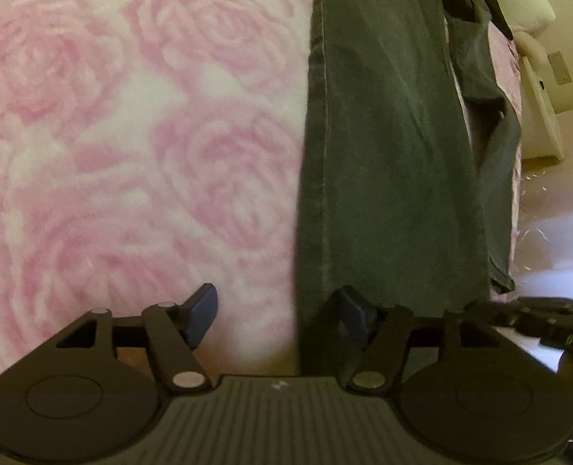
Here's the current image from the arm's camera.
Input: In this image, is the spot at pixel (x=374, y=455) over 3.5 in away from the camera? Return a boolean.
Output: False
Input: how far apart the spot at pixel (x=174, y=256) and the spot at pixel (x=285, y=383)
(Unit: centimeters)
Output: 10.4 cm.
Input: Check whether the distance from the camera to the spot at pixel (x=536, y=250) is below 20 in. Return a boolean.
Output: False
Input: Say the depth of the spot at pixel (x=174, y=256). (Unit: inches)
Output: 5.8 in.
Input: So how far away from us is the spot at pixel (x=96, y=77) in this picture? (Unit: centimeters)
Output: 12.9 cm.
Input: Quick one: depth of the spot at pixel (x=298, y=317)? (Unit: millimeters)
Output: 185 mm.
